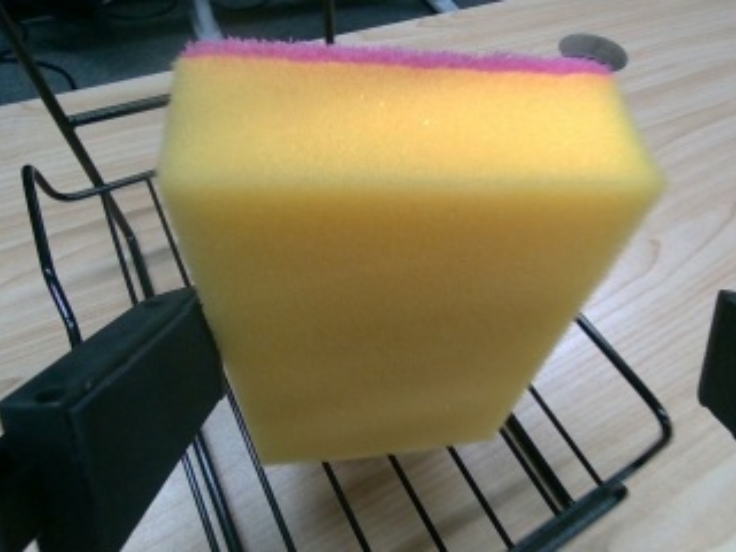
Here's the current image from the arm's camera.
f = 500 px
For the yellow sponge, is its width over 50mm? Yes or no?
yes
